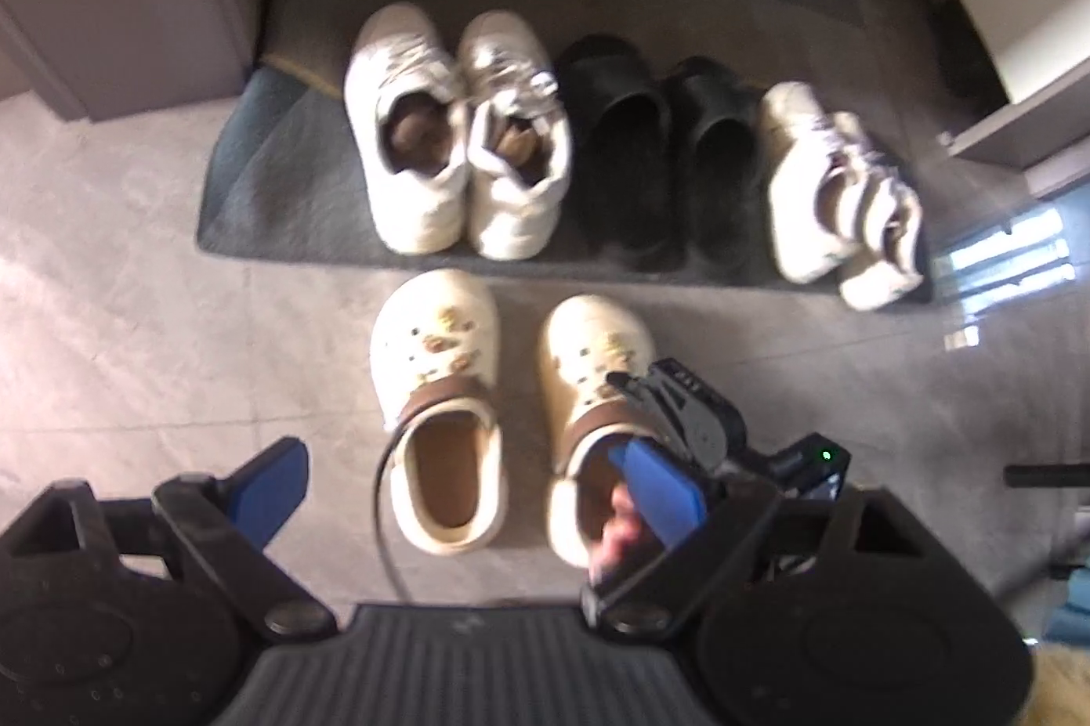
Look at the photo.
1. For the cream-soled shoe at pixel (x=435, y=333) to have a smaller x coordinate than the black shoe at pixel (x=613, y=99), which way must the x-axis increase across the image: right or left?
right
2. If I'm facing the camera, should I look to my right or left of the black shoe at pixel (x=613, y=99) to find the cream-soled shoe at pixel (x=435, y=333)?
right
